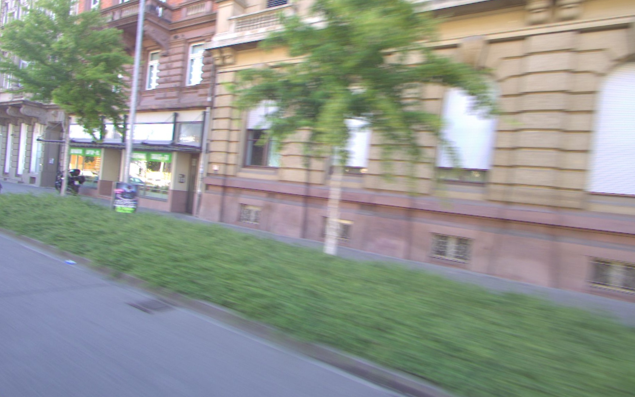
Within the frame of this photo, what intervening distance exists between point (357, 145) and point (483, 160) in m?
3.63

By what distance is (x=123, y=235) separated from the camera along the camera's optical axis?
21.0 ft

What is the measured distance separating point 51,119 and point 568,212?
25946 mm

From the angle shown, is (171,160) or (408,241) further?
(171,160)

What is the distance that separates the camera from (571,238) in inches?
313

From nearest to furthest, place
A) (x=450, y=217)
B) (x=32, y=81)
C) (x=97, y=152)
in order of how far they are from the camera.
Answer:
1. (x=450, y=217)
2. (x=32, y=81)
3. (x=97, y=152)

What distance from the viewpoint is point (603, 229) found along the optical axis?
759cm

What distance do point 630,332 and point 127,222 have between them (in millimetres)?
9355

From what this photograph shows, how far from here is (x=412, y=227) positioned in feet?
32.0

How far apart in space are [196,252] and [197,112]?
10349 mm

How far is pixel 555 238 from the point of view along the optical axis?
809 cm

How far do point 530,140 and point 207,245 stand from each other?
7.40 m

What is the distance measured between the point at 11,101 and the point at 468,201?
26.6 m

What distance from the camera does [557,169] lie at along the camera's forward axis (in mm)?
8185

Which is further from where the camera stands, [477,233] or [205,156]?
[205,156]

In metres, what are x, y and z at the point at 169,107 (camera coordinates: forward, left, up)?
(15.42, 6.25, 3.71)

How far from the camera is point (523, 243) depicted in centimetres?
822

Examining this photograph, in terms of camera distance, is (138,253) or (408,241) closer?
(138,253)

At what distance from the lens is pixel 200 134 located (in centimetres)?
1647

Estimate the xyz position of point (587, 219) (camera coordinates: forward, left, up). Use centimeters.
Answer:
(775, -578, -42)

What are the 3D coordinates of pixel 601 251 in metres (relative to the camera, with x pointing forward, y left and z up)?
(7.59, -5.96, -1.08)

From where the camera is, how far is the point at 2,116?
2376cm

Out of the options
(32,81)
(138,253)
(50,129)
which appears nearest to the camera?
(138,253)
